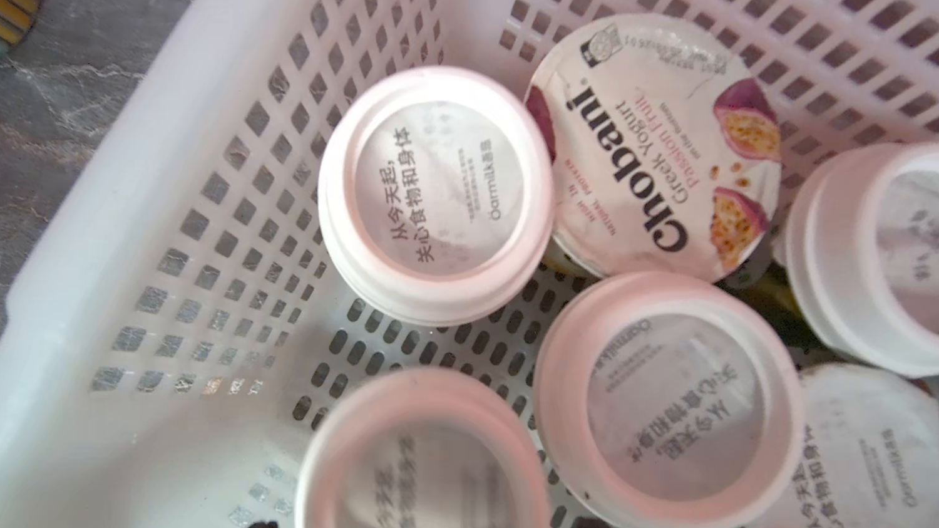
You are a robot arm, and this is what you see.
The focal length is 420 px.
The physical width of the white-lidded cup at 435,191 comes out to 0.066 meters.
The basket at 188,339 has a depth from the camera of 0.117 meters.
